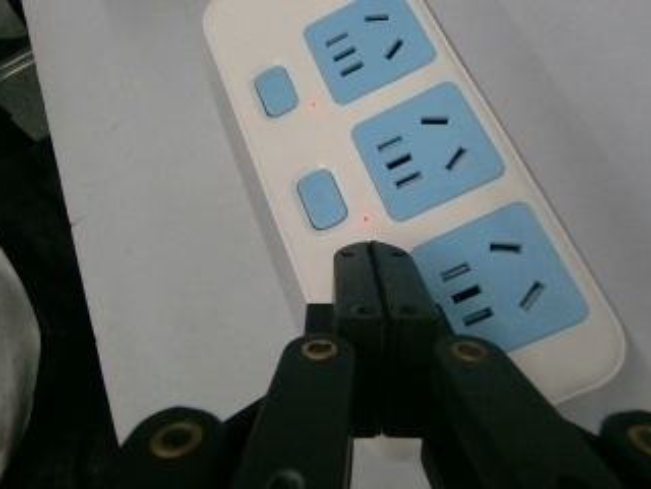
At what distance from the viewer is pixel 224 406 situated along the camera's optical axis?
0.153 meters

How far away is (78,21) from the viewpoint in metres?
0.216

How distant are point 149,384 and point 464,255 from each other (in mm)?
121

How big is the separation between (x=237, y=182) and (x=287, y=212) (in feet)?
0.159

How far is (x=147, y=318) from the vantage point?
6.62 inches

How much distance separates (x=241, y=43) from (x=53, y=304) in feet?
0.790

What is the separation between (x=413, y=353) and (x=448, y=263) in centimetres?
4.9

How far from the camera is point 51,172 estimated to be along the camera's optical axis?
0.343m

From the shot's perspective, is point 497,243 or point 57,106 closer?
point 497,243

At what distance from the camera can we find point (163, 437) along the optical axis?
5.5cm

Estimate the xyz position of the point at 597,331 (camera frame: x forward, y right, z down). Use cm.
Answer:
(10.6, 6.5, 2.1)

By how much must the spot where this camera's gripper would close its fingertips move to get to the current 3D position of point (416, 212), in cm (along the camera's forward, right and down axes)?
(1.1, 1.7, -1.7)

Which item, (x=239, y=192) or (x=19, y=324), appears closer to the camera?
(x=239, y=192)

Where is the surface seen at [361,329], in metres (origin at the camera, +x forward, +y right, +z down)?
(0.075, 0.006, 0.014)

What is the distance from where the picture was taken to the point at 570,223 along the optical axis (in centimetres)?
14.1

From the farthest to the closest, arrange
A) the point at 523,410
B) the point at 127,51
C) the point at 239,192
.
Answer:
the point at 127,51, the point at 239,192, the point at 523,410

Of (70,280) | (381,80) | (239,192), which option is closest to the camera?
(381,80)

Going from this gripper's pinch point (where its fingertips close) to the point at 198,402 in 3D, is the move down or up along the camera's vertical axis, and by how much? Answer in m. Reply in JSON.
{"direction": "down", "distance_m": 0.047}

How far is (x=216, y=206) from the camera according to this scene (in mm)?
173

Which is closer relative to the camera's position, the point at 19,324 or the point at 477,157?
the point at 477,157

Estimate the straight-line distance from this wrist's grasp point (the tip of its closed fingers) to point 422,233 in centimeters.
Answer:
2.4

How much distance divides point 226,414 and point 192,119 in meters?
0.119

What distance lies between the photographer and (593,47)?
152mm

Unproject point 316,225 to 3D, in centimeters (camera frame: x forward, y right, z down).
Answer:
(13.0, -0.3, -0.6)

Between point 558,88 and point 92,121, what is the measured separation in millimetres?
192

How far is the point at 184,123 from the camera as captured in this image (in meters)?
0.186

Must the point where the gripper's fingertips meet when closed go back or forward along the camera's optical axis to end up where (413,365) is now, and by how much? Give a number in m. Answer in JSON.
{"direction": "back", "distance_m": 0.038}
